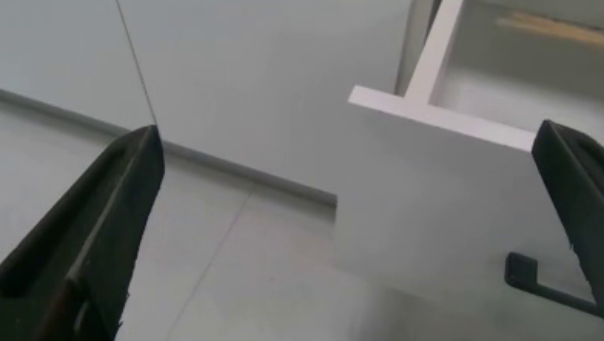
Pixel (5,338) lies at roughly 0.070 m from the camera.
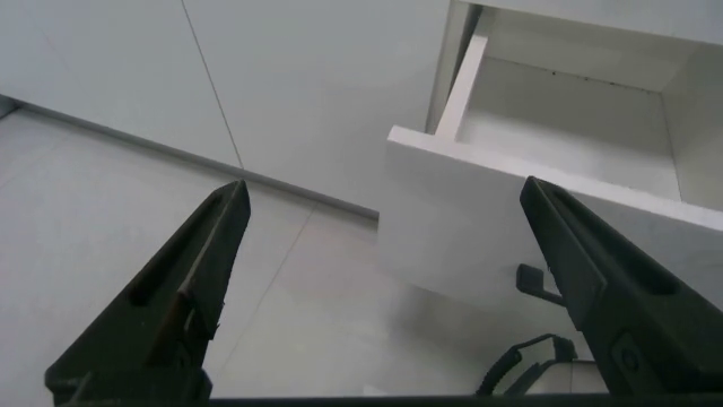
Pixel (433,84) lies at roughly 0.508 m from the camera.
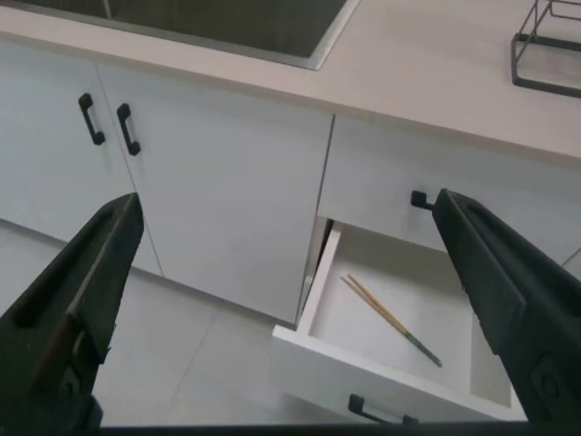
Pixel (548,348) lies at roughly 0.082 m from the camera.
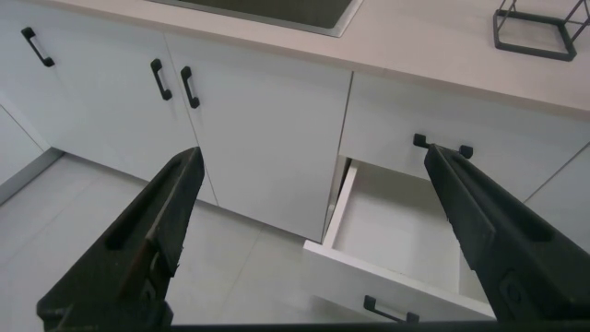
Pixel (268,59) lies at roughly 0.566 m from the camera.
